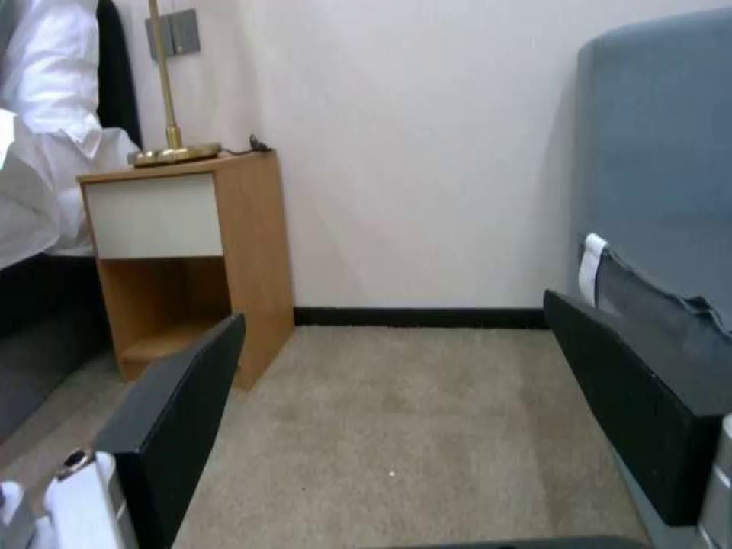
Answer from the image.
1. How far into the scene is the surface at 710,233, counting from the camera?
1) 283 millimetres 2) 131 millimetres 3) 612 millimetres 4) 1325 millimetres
3)
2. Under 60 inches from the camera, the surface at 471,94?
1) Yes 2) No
1)
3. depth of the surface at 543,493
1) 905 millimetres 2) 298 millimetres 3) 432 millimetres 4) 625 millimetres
4)
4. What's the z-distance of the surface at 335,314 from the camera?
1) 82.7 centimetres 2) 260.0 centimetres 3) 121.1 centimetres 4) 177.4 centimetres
3)
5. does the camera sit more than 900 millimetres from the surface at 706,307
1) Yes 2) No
2)
